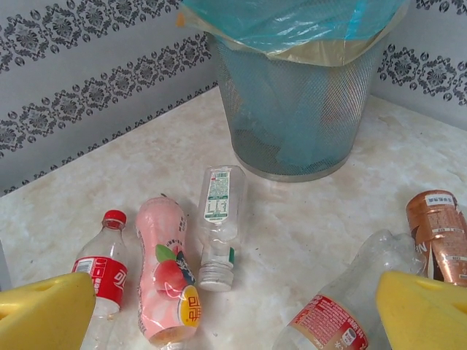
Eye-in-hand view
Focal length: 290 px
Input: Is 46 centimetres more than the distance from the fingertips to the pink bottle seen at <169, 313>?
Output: yep
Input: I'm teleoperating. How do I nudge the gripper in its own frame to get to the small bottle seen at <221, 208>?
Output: left 1.5 centimetres, down 12.0 centimetres, forward 24.2 centimetres
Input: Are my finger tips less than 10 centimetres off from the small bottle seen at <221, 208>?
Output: nope
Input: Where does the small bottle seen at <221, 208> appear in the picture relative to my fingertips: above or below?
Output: above
